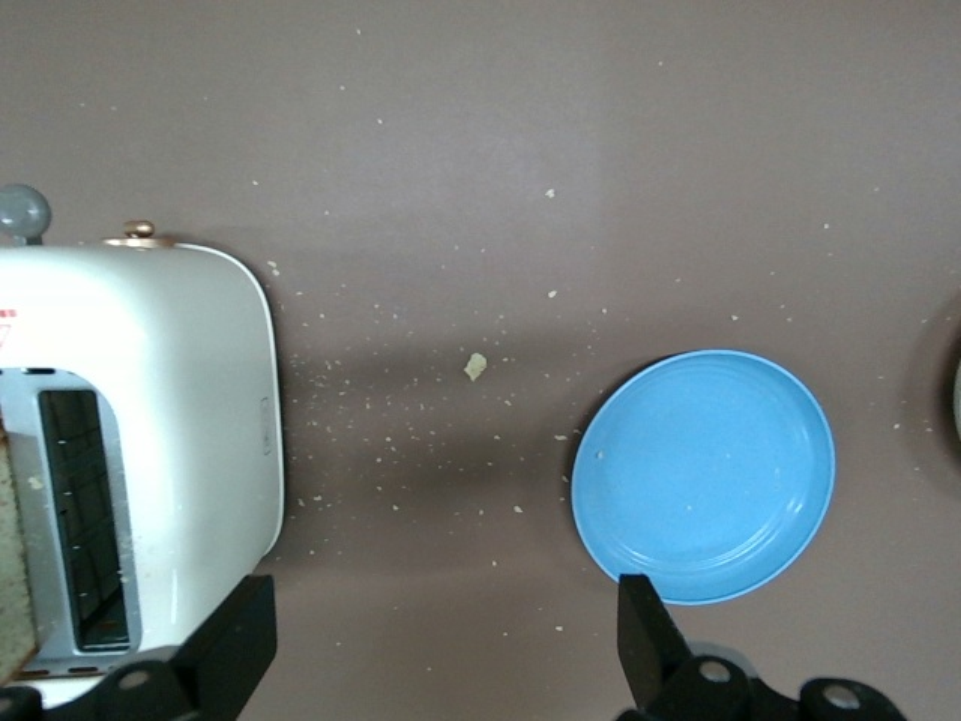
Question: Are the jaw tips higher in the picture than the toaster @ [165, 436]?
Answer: no

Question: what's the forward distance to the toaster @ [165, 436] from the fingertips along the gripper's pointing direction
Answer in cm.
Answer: 9.8 cm

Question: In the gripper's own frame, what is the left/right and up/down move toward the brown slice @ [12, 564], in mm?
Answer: left 202 mm, then down 35 mm

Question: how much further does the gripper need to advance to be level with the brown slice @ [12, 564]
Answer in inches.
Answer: 3.6 in

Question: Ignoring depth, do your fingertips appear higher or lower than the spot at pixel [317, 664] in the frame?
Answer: higher

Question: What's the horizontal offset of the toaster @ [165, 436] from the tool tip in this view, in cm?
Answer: left 13.4 cm

